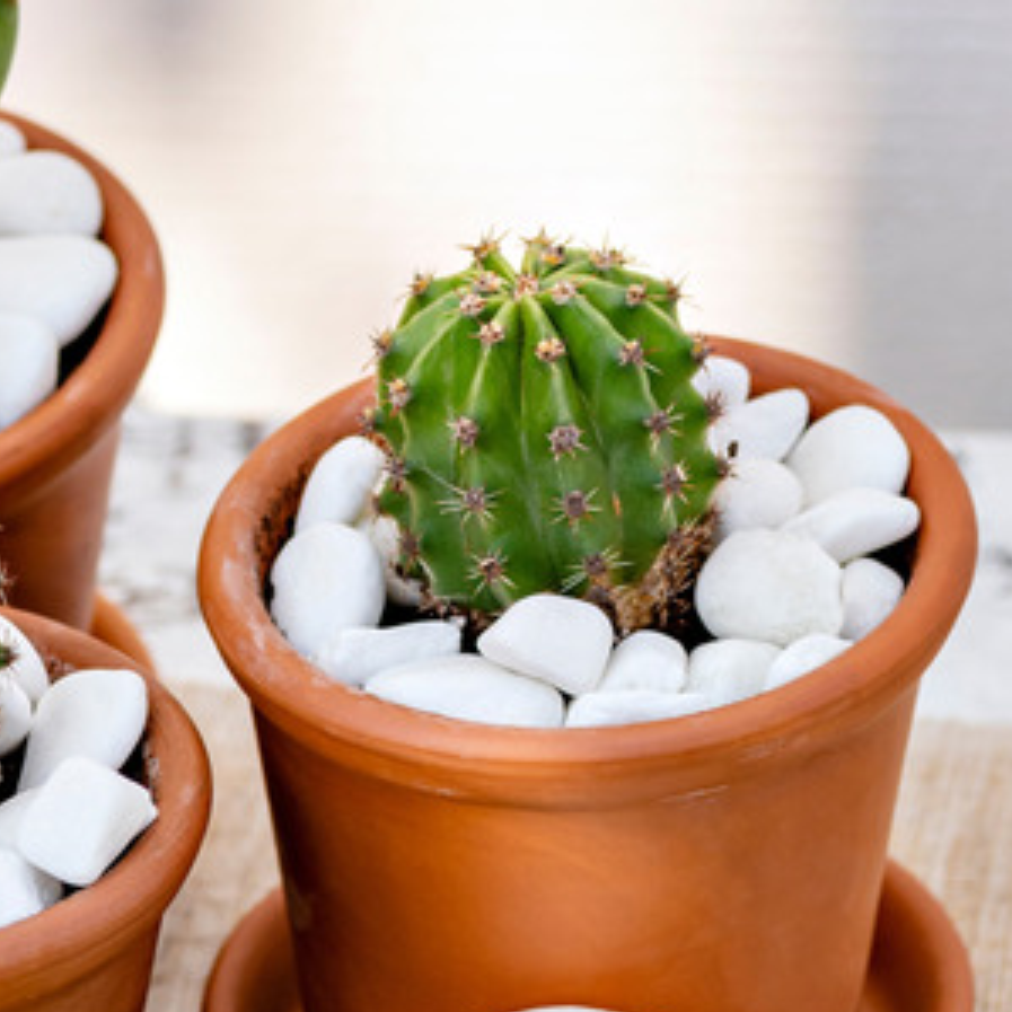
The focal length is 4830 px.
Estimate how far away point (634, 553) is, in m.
0.579
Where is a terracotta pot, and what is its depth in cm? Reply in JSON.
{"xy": [580, 824], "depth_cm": 56.5}
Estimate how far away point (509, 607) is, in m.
0.575
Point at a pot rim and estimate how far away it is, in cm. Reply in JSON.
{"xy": [614, 742], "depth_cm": 55.7}
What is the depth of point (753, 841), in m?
0.577
